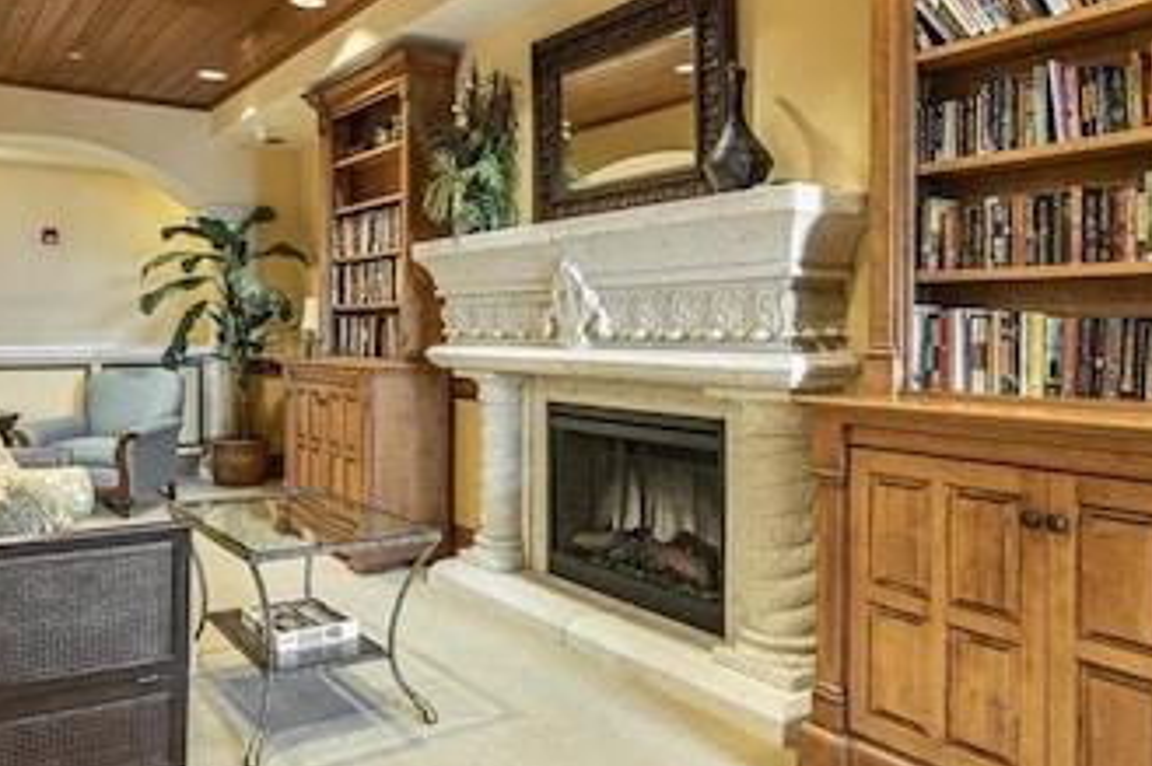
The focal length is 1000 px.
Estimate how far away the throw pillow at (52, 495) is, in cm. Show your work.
Edges: (14, 483), (93, 483)
Physical size: about 18.5 cm
Size in pixels = 93 - 14 = 79 px
Depth = focal length * physical size / size in pixels = 1000 * 18.5 / 79 = 234.2 cm
